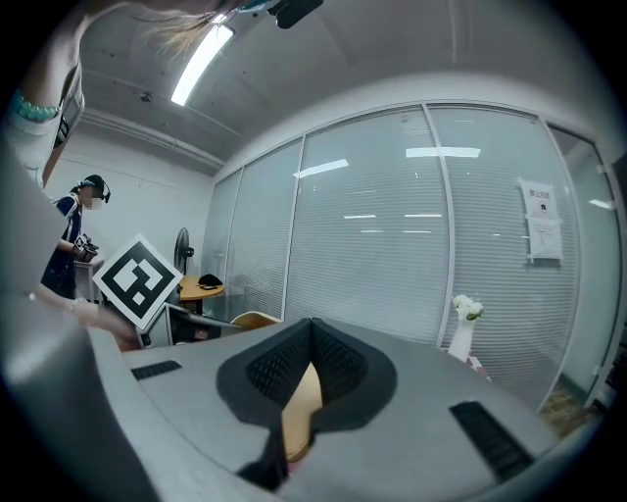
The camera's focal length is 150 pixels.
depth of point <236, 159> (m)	2.037
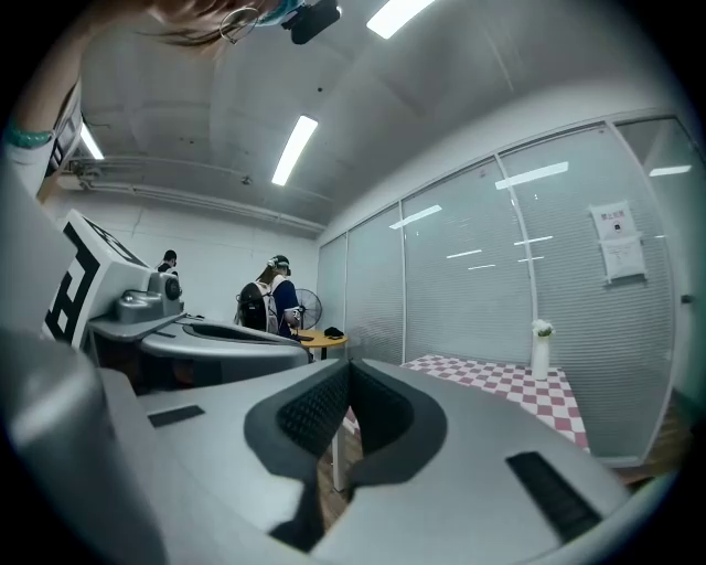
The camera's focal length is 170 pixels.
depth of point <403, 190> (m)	1.784
